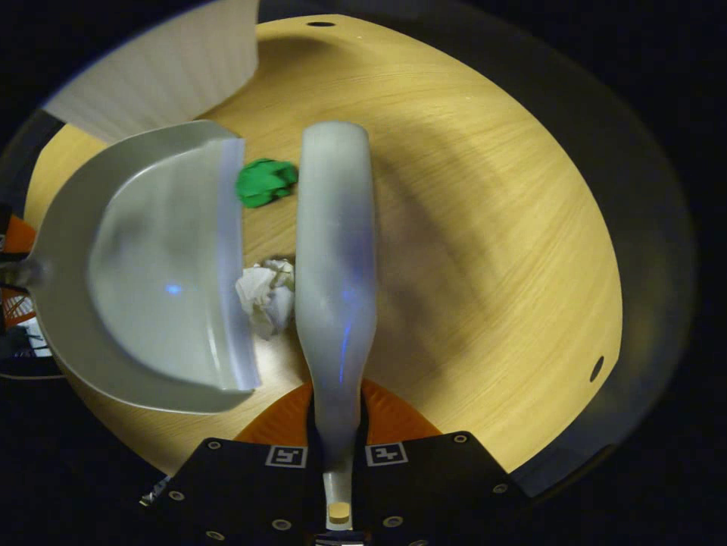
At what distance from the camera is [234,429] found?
134 mm

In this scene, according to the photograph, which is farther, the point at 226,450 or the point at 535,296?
the point at 535,296

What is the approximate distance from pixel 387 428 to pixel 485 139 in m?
0.25

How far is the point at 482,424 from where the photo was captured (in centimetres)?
17.7

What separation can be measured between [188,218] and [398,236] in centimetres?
14.3

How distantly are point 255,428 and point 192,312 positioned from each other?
0.10 metres

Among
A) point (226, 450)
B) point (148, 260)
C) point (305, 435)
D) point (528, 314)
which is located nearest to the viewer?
point (226, 450)

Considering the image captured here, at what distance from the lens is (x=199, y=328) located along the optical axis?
13.3cm

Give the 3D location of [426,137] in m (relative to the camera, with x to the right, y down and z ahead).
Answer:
(0.054, -0.118, 0.158)

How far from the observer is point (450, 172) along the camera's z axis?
0.16m

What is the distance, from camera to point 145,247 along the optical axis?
12.3 cm

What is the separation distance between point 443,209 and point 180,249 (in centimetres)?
18.5

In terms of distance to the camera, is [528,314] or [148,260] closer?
[148,260]

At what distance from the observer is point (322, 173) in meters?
0.10

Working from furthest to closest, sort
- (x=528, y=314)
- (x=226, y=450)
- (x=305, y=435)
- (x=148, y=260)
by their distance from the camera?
(x=528, y=314)
(x=148, y=260)
(x=305, y=435)
(x=226, y=450)

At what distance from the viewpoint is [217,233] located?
136 millimetres

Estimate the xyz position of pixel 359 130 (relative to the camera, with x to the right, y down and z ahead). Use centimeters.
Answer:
(0.1, -8.1, 10.2)

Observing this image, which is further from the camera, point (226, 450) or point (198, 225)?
point (198, 225)

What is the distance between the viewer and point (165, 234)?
0.13 m

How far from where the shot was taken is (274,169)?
0.421ft

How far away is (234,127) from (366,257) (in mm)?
156

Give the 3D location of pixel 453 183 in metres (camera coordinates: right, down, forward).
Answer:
(0.070, -0.075, 0.162)

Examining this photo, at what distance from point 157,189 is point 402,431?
22.9 centimetres
